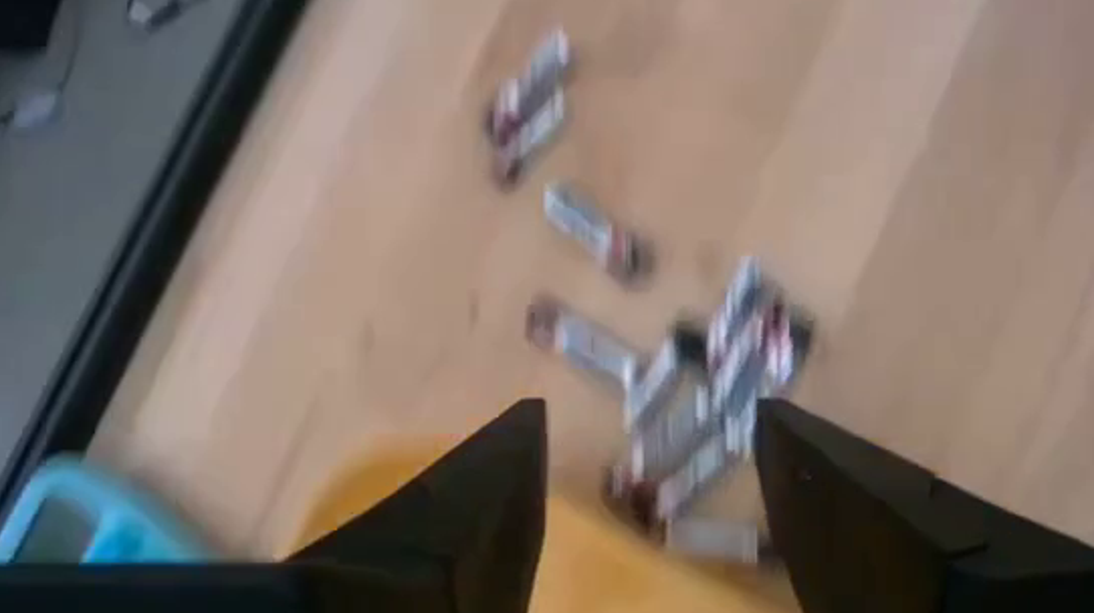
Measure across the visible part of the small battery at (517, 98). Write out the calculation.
Actual size: about 5.2 cm
Edges: (487, 133), (567, 45)
Size in pixels = sqrt((567 - 487)^2 + (133 - 45)^2) = 119 px
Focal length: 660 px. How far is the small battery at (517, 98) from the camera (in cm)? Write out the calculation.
Distance = focal length * actual size / size in pixels = 660 * 5.2 / 119 = 28.8 cm
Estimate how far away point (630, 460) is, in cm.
24.4
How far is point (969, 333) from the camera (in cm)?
21.9
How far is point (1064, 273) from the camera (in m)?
0.214
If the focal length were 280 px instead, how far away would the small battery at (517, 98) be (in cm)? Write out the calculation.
Distance = focal length * actual size / size in pixels = 280 * 5.2 / 119 = 12.2 cm
